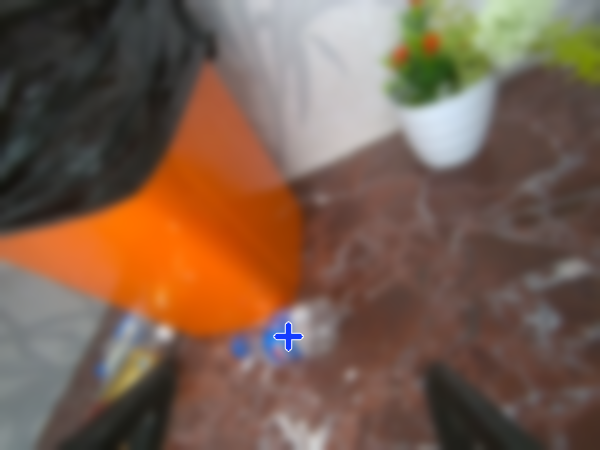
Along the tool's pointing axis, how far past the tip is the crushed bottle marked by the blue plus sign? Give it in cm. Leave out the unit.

15.4

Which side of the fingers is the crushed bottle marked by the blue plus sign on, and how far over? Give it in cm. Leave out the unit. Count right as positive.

-0.7

